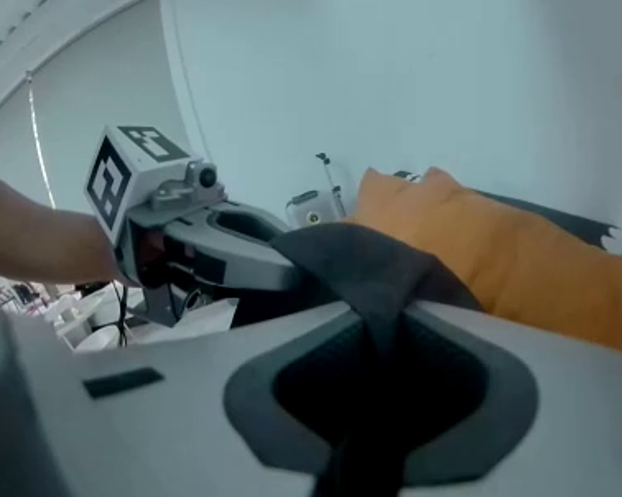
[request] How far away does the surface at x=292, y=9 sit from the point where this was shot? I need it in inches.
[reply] Roughly 45.2 inches.
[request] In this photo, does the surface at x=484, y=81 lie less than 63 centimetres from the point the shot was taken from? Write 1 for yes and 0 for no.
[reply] 1
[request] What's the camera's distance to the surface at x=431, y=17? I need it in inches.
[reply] The depth is 12.0 inches.
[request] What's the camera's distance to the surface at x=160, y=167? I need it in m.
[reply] It's roughly 0.176 metres from the lens.
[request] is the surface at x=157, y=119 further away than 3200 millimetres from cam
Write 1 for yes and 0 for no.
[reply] 0
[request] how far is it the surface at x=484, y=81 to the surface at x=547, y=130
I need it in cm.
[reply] My estimate is 14.3 centimetres.
